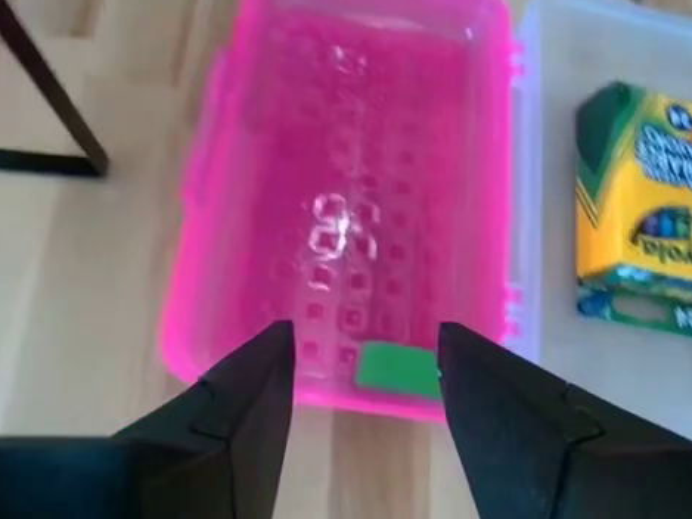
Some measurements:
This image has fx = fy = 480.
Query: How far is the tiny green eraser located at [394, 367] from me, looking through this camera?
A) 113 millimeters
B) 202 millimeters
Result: B) 202 millimeters
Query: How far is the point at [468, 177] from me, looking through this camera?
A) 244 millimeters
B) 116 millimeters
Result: A) 244 millimeters
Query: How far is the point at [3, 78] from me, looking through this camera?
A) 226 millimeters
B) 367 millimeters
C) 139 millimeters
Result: A) 226 millimeters
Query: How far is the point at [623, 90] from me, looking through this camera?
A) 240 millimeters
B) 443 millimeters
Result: A) 240 millimeters
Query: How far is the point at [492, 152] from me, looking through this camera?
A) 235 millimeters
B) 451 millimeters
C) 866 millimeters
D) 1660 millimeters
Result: A) 235 millimeters
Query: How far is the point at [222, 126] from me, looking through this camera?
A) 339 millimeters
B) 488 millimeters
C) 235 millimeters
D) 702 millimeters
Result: C) 235 millimeters
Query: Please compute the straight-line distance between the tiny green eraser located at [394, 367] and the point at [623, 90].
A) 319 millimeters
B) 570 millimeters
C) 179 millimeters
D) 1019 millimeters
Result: C) 179 millimeters
